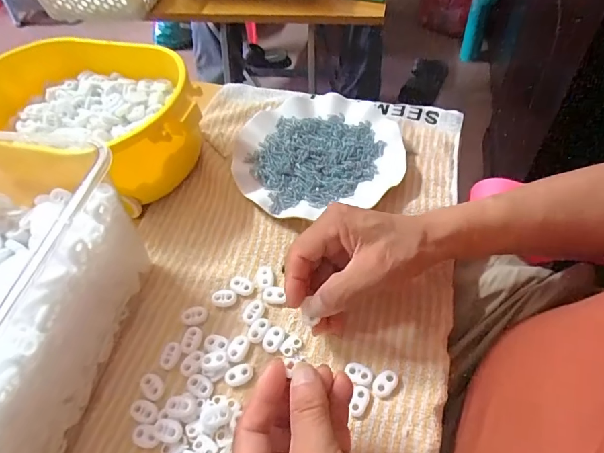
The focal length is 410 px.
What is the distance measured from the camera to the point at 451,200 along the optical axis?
0.424 metres

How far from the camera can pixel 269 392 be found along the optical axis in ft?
0.814

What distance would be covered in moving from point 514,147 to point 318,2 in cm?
63.8

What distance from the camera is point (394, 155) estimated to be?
438 mm

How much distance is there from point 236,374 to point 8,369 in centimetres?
14.8

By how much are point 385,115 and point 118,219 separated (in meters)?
0.315

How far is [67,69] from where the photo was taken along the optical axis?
48.7 centimetres

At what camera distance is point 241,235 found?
0.418 m

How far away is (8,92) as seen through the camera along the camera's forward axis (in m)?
0.488

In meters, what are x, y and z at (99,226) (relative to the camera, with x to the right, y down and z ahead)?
(-0.148, 0.000, 0.312)

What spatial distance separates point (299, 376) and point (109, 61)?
41.7cm

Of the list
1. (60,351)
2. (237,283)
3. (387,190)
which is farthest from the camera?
(387,190)

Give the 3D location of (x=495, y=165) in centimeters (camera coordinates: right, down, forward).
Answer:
(52.9, -16.6, 107.6)

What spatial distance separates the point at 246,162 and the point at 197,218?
3.18 inches

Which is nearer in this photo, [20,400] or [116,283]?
[20,400]

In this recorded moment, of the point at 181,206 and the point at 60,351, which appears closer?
the point at 60,351

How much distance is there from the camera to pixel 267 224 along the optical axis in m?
0.413

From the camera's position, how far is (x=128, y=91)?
1.525ft

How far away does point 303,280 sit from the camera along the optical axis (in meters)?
0.307

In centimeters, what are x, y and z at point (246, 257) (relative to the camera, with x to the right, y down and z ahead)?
(-5.4, 3.0, 40.3)

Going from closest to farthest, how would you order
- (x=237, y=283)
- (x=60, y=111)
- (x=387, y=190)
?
(x=237, y=283)
(x=387, y=190)
(x=60, y=111)

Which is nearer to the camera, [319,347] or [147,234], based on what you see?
[319,347]

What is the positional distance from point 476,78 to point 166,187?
1379mm
